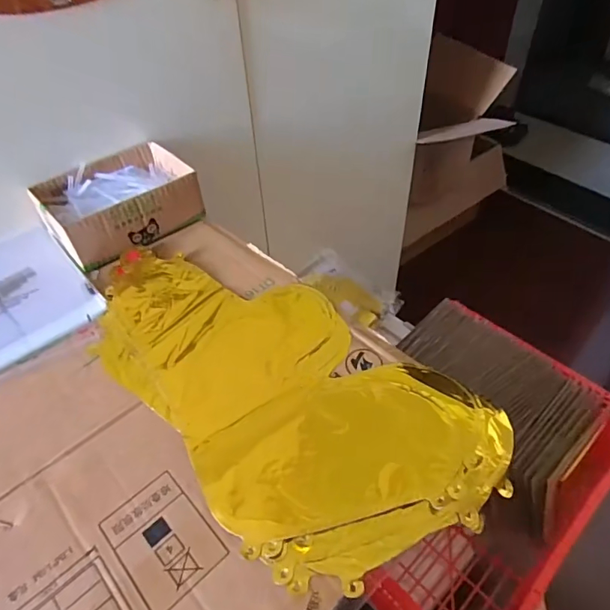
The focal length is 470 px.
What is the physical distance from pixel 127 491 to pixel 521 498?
568mm

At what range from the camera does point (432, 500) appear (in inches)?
14.85

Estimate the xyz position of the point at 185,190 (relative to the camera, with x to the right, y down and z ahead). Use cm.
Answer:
(-15.9, -15.2, 62.1)

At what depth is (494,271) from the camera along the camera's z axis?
1940 millimetres

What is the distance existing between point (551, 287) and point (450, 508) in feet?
5.520

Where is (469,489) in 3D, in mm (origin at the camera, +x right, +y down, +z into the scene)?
(135, 152, 385)

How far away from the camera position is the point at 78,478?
402 millimetres

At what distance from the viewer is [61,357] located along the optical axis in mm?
496

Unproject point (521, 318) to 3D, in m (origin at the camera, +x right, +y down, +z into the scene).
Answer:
(0.887, 0.057, 1.913)

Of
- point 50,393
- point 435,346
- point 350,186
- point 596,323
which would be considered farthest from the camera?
point 596,323

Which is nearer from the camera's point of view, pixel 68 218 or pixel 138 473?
pixel 138 473

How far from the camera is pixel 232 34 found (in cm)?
68.5

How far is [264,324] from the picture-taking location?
1.654 feet

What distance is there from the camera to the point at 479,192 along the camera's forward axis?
1.617 m

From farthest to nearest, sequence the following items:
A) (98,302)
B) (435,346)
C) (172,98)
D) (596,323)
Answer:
(596,323) > (435,346) > (172,98) > (98,302)

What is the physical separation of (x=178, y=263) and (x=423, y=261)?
1.630 metres

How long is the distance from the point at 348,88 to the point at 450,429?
88.9 centimetres

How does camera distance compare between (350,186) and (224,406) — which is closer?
(224,406)

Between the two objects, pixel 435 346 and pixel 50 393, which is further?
pixel 435 346

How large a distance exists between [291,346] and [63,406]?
229 millimetres

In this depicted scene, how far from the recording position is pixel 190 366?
1.557 ft

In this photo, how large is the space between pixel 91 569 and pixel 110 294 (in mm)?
301

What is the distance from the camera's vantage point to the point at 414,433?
0.420 meters
